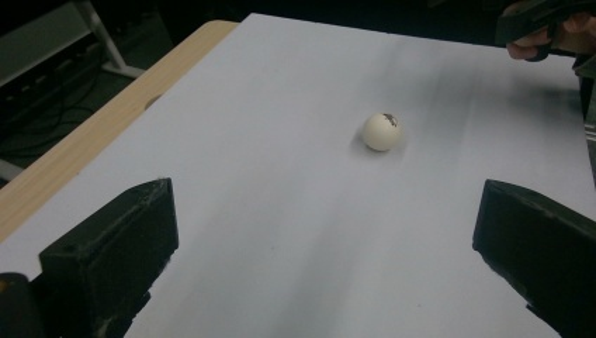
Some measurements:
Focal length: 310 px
The breadth of the ball is about 42 mm.
Looking through the camera, the ball is about 305 mm away.
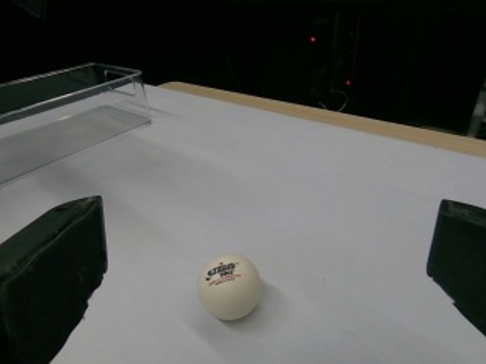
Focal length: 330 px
Looking through the camera, the ball is about 189 mm away.
